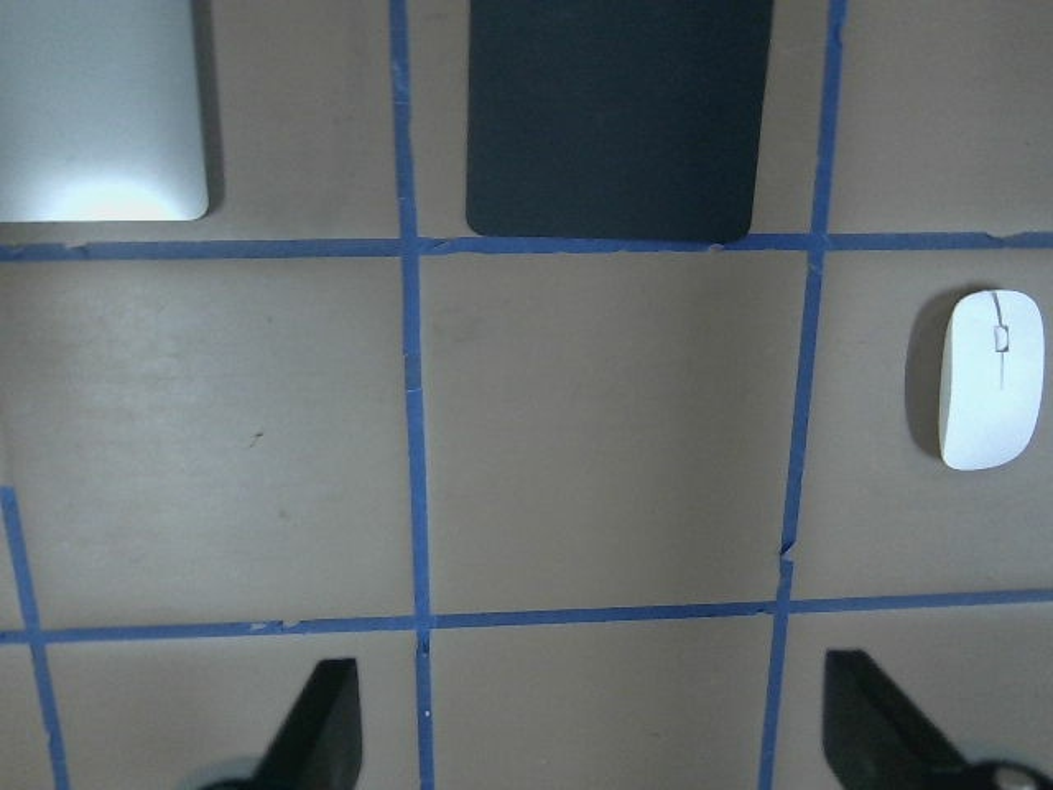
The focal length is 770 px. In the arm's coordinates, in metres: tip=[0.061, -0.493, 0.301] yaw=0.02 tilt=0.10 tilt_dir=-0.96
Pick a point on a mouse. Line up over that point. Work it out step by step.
Mouse: pixel (996, 336)
Going straight down, the gripper lands at: (522, 392)
Gap right in the image: about 0.280 m
Gap up in the image: about 0.030 m
Image right, in the arm's axes = (cos(yaw), sin(yaw)) = (cos(0.02), sin(0.02)) = (1.000, 0.020)
Image up, in the arm's axes = (-sin(yaw), cos(yaw)) = (-0.020, 1.000)
Move = gap right * image right + gap up * image up = 0.280 * (1.000, 0.020) + 0.030 * (-0.020, 1.000) = (0.279, 0.036) m
Target = tip + move = (0.061, -0.493) + (0.279, 0.036) = (0.340, -0.457) m
Length of the move = sqrt(0.279^2 + 0.036^2) = 0.281 m
Already lined up (within 0.02 m)? 0.281 >= 0.02, so no
